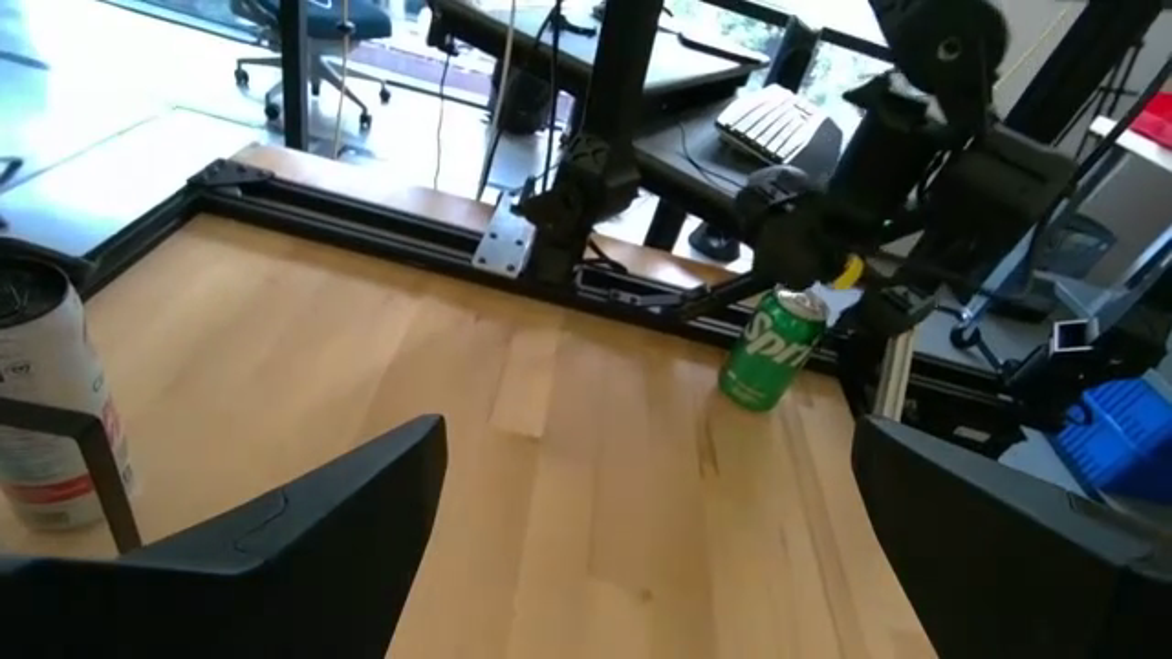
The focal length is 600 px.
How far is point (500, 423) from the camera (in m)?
0.494
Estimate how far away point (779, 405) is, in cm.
61.6
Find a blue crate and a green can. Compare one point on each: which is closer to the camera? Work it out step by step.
Blue crate: at (1117, 449), depth ≈ 195.8 cm
Green can: at (766, 357), depth ≈ 54.8 cm
Depths: 54.8 < 195.8
Answer: green can
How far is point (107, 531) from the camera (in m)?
0.347
